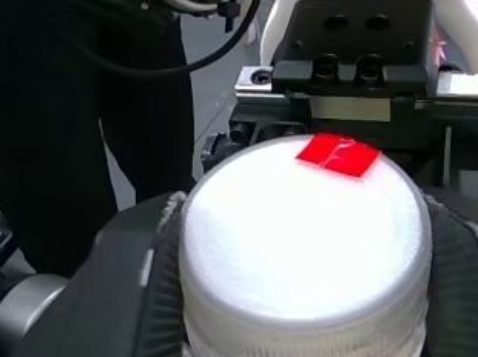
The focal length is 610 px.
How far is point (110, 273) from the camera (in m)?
0.073
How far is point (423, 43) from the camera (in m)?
0.137
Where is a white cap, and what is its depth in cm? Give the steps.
Position in the image: (304, 259)
Edge pixels: (180, 270), (426, 290)
Span in the image = sqrt((426 - 180)^2 + (290 - 270)^2) = 247 px
True span ≈ 3.4 cm
Depth = focal length * true span / span in the image = 610 * 3.4 / 247 = 8.4 cm
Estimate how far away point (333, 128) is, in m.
0.151
